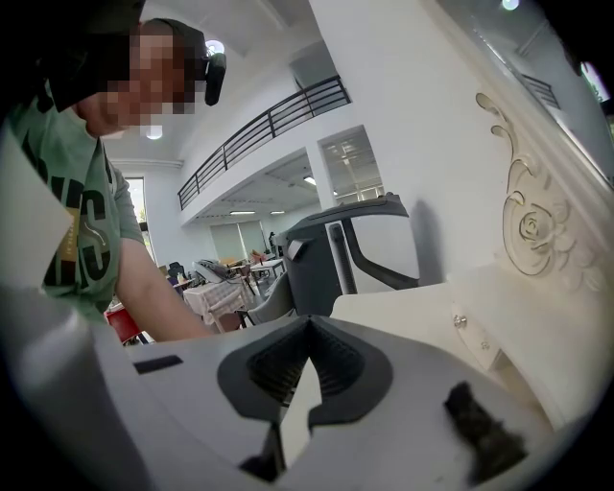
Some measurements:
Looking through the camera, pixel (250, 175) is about 2.63 meters away.
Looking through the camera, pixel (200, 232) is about 4.47 meters away.
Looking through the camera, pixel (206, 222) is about 4.73 meters away.
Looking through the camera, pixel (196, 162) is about 3.29 meters away.
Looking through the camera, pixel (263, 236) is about 5.85 meters away.
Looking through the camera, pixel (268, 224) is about 5.64 meters away.
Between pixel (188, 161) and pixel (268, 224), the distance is 3.64 meters.
